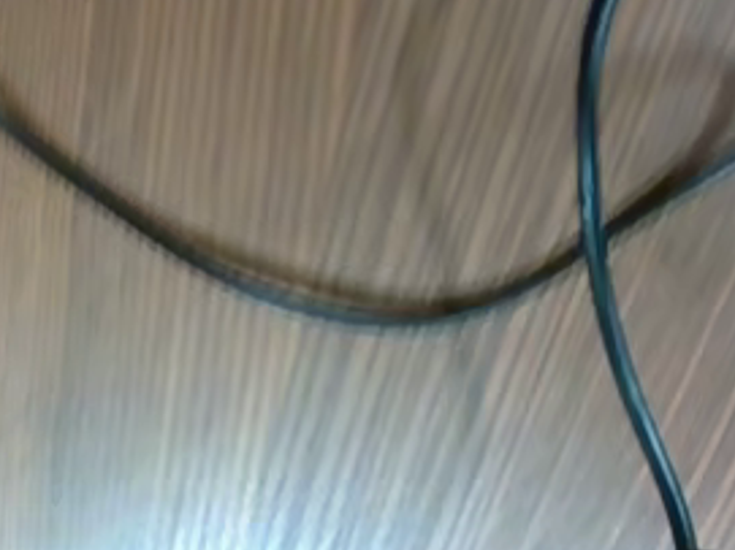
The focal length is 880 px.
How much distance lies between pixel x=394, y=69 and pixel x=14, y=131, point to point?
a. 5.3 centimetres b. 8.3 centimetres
b. 8.3 centimetres
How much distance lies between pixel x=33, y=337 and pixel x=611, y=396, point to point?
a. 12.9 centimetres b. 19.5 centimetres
a. 12.9 centimetres
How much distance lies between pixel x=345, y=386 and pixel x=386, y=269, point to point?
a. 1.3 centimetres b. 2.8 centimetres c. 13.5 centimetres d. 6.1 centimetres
b. 2.8 centimetres
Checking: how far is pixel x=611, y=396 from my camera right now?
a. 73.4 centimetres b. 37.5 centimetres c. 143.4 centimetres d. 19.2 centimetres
d. 19.2 centimetres
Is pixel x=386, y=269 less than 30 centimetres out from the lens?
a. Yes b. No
a. Yes
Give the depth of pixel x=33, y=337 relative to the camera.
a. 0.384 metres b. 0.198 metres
b. 0.198 metres
